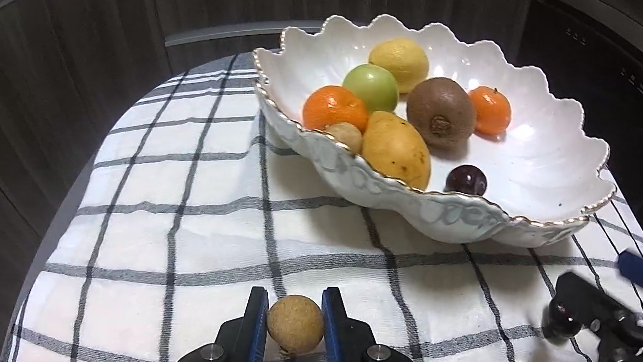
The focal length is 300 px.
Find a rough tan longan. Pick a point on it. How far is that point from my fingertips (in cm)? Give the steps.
Where the fingertips would meet: at (294, 298), depth ≈ 13.1 cm
Rough tan longan: at (296, 324), depth ≈ 10.4 cm
Ahead = object depth − fingertip depth = 10.4 − 13.1 = -2.7 cm
Right of the fingertips ≈ 0.1 cm
Down from the fingertips ≈ 0.3 cm
Total distance = √(ahead² + right² + down²) = √((-2.7)² + 0.1² + 0.3²) = 2.7 cm
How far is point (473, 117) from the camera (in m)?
0.186
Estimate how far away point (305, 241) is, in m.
0.171
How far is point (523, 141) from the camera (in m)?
0.213
